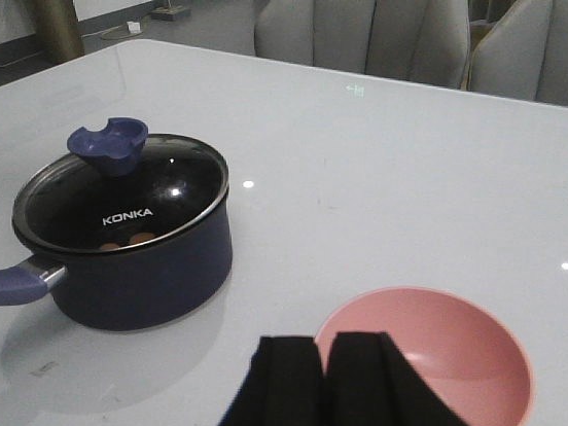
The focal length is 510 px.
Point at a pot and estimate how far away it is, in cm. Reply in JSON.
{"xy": [122, 223], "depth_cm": 37.7}
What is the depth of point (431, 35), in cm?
102.8
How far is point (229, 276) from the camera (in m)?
0.473
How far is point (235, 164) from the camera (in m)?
0.648
